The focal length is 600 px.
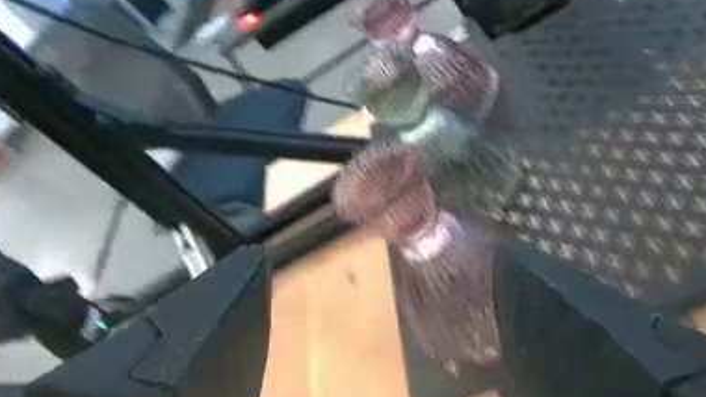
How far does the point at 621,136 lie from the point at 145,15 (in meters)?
5.361

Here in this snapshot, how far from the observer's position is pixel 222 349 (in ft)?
0.235

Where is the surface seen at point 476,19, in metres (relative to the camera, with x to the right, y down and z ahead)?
(0.094, -0.138, 0.456)

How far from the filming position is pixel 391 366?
1.525 ft

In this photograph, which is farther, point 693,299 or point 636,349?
point 693,299

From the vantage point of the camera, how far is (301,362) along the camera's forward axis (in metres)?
0.523

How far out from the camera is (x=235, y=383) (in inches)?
3.11

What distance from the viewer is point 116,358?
62 mm

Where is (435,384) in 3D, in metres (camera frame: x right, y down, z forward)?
(0.036, 0.081, 0.270)

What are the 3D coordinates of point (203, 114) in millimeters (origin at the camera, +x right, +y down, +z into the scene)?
(-514, -291, 2031)

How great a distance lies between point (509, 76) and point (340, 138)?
0.192 m

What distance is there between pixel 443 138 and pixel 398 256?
78 millimetres

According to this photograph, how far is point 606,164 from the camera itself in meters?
0.288

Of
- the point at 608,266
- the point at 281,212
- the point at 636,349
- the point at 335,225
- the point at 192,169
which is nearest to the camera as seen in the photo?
the point at 636,349

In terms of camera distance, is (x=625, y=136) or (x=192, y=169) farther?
(x=192, y=169)

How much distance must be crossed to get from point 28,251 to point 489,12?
3887mm

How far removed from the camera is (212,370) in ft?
0.223

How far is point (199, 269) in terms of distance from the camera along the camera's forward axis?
56.1 centimetres

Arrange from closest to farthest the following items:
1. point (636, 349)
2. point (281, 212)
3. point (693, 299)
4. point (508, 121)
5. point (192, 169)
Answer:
1. point (636, 349)
2. point (693, 299)
3. point (508, 121)
4. point (281, 212)
5. point (192, 169)

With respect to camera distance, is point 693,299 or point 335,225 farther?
point 335,225

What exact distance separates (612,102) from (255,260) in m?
0.268

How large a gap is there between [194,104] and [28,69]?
63.41 inches

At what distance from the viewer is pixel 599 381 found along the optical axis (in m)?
0.076
